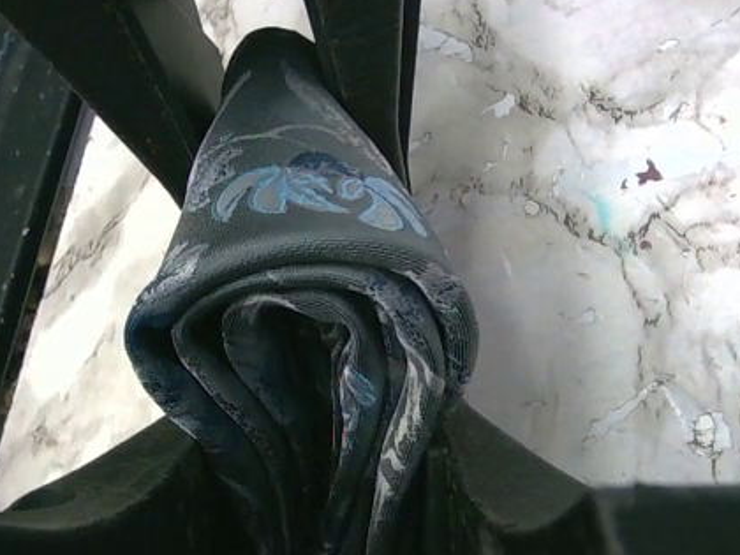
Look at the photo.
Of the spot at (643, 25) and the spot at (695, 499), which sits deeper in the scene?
the spot at (643, 25)

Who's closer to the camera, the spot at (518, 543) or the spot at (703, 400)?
the spot at (518, 543)

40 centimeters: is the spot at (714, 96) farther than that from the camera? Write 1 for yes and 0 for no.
0

